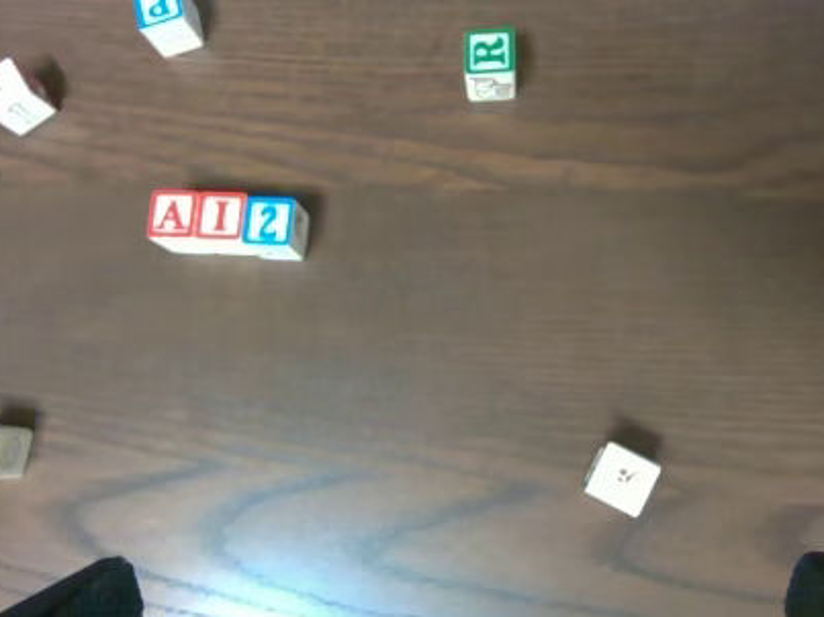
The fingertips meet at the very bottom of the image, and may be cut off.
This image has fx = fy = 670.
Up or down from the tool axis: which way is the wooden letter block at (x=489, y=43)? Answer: Move the gripper up.
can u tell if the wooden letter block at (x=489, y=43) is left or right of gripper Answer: right
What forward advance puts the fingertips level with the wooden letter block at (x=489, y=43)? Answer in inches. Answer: Looks like 14.3 inches.
